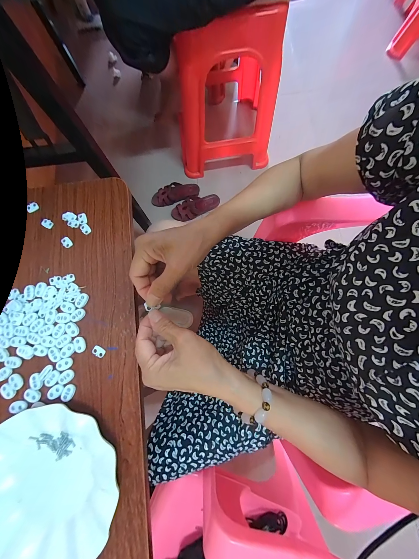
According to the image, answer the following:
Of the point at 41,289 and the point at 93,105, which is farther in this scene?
the point at 93,105

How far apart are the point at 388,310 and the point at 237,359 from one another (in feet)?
1.03

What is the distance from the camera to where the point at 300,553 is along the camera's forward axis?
28.0 cm

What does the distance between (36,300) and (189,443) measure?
0.36 meters

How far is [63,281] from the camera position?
0.30m

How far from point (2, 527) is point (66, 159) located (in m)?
0.58

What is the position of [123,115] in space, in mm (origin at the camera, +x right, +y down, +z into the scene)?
(-443, -849, 1001)

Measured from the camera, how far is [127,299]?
0.30 meters

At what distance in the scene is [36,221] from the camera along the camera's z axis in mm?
326

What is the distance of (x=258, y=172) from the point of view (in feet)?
3.11

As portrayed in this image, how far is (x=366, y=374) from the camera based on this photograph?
0.621ft

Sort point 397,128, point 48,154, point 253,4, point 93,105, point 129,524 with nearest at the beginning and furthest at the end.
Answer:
point 397,128, point 129,524, point 48,154, point 253,4, point 93,105

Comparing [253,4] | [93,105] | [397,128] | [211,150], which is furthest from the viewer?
[93,105]

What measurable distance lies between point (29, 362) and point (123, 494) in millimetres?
223

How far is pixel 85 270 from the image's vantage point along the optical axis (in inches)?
12.19

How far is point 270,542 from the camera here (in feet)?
0.91

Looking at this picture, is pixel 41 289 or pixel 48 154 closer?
pixel 41 289

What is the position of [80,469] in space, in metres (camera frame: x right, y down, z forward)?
(-0.172, 0.254, 0.258)

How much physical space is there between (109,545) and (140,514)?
0.04 m

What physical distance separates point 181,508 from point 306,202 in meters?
0.72

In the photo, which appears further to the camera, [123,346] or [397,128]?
[123,346]

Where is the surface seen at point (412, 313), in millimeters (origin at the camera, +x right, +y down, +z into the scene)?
(181, 31, 173)

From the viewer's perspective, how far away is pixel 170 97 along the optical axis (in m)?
0.73
